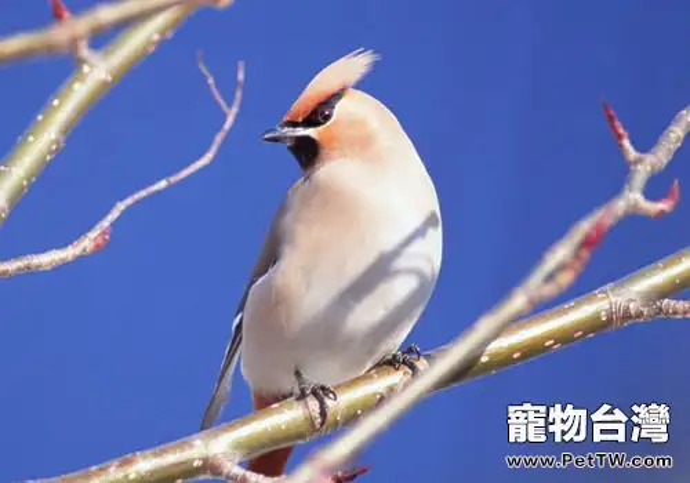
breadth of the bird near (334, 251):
58 millimetres
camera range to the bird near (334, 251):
594 millimetres
